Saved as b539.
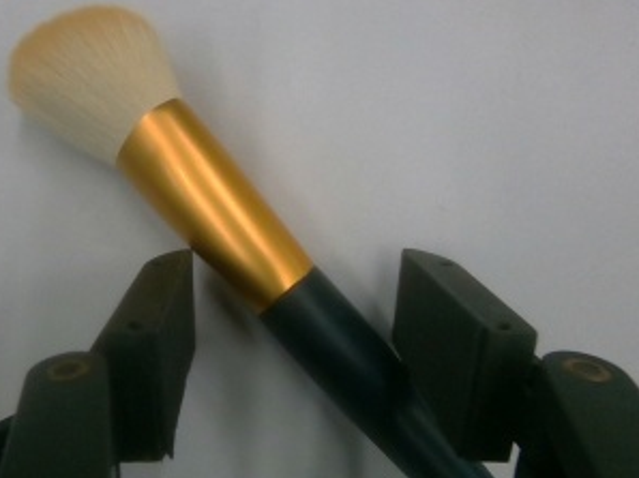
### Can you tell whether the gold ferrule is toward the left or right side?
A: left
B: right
A: left

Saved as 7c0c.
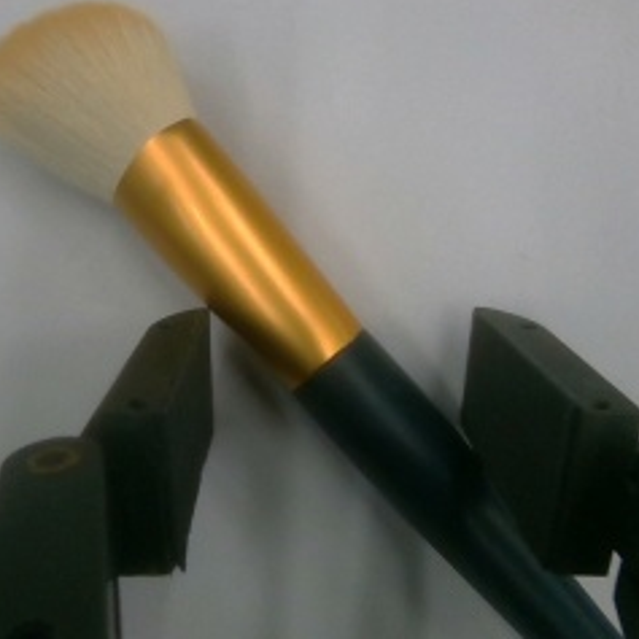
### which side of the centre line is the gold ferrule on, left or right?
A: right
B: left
B: left

